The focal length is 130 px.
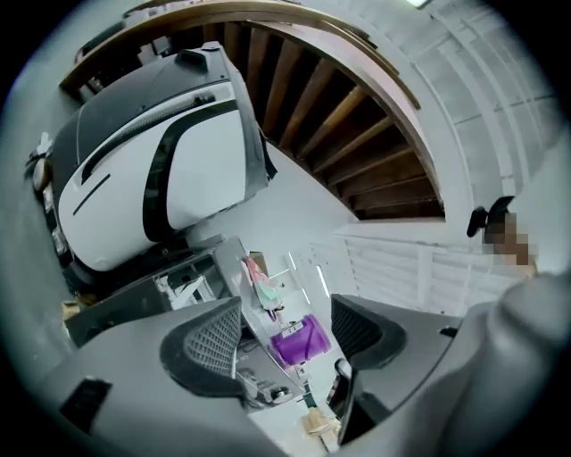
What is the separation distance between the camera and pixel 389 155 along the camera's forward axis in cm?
83.7

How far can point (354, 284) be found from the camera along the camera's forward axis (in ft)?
9.030

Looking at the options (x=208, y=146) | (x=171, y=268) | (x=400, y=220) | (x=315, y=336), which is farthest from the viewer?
(x=400, y=220)

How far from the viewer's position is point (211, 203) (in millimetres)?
422

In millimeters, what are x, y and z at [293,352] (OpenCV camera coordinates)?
(30, 415, 364)

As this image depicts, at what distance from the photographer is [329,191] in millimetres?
1791

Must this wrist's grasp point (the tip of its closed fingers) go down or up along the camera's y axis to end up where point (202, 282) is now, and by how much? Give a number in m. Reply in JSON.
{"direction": "down", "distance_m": 0.044}

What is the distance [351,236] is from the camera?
2096mm

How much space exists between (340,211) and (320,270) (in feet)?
7.869

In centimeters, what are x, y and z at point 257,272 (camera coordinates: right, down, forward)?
(-11.8, 18.9, 57.3)

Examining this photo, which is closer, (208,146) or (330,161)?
(208,146)

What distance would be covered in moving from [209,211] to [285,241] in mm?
1297

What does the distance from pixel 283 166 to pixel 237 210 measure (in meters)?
0.787

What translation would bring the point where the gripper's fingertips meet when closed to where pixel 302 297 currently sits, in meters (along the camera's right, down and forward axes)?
(0.847, 3.212, 5.956)

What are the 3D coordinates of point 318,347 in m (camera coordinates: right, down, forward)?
(0.120, 0.407, 0.371)

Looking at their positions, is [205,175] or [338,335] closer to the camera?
[338,335]

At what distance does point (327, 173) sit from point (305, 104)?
35.29 inches

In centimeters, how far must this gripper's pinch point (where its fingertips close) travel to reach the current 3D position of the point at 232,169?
38.5

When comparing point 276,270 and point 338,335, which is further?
point 276,270

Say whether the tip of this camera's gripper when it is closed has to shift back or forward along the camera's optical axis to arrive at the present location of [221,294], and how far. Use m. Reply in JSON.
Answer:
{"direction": "forward", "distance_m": 0.118}

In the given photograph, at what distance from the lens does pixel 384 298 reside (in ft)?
6.648

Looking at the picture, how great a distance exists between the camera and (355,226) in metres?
1.916

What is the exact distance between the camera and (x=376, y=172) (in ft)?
3.773

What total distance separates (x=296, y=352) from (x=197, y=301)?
38.1 cm

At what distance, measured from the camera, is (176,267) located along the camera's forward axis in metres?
0.210

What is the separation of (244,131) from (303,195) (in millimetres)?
1433

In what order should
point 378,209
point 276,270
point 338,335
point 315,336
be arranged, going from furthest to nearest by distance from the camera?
1. point 276,270
2. point 378,209
3. point 315,336
4. point 338,335
